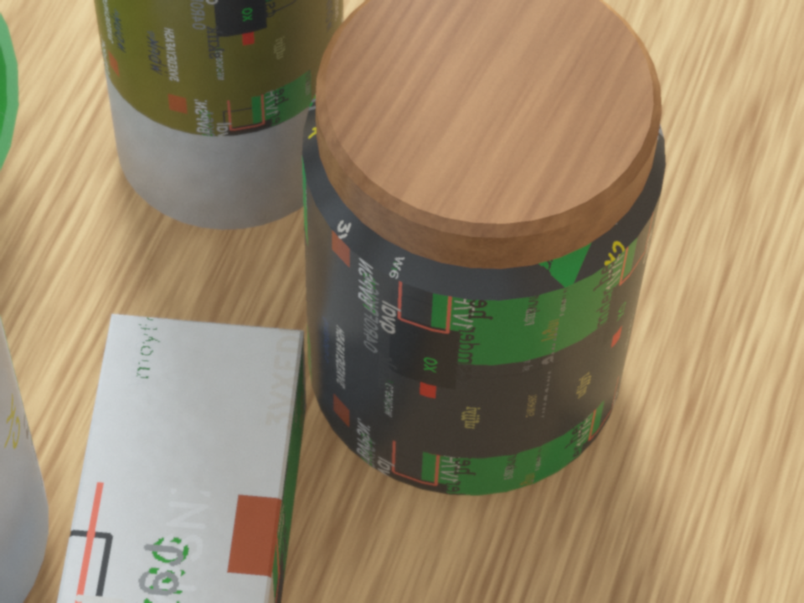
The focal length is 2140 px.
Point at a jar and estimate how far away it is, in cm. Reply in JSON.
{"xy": [477, 233], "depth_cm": 41.8}
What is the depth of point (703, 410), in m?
0.53
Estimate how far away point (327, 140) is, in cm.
43.0
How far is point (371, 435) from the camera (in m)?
0.49
